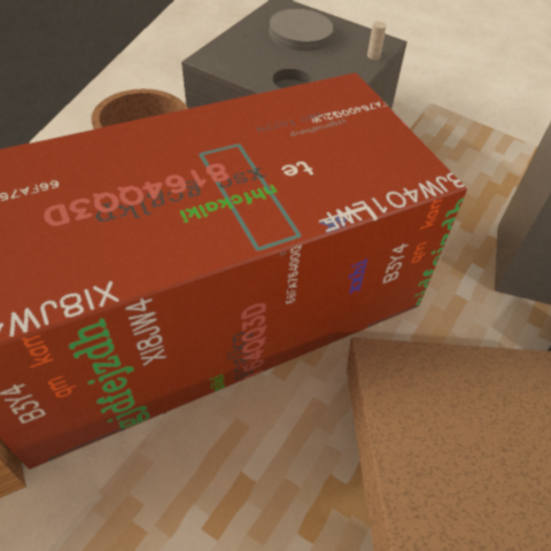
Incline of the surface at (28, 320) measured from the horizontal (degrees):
0 deg
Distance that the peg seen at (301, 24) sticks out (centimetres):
0.7 centimetres
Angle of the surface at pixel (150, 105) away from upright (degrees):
6 deg
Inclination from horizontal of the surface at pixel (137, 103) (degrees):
84 deg
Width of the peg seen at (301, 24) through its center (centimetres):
4.2 centimetres
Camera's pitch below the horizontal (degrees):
52 deg
